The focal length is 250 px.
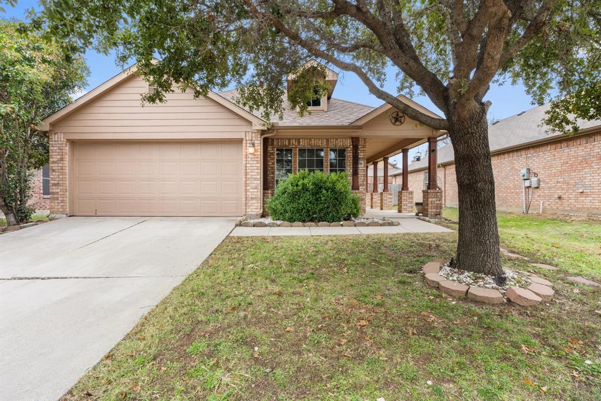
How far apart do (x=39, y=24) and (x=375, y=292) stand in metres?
5.39

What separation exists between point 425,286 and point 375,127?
6.64 metres

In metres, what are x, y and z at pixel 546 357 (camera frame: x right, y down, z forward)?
(1.92, 1.23, 1.99)

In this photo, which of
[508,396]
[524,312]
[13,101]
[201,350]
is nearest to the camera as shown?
[508,396]

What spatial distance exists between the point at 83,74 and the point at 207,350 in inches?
424

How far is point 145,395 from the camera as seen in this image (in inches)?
64.6

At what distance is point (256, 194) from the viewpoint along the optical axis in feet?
26.2

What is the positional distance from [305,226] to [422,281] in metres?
4.04

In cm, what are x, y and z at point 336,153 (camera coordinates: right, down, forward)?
(134, -176, 947)

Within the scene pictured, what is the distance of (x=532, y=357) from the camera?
6.57 ft

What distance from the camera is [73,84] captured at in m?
8.48

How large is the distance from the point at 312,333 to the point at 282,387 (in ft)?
2.08

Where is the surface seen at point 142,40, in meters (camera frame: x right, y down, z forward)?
(-2.44, -2.45, 3.92)

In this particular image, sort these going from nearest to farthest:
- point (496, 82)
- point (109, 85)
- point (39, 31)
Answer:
point (39, 31) → point (496, 82) → point (109, 85)

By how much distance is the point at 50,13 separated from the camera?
2.06 m

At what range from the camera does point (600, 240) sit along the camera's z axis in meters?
6.14

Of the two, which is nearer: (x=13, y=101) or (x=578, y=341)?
(x=578, y=341)

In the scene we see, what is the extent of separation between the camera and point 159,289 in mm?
3242

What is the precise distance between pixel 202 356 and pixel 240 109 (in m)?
7.18

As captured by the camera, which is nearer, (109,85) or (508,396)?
(508,396)

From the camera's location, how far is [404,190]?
10852mm

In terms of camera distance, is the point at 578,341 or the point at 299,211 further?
the point at 299,211

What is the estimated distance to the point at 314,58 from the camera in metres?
4.63
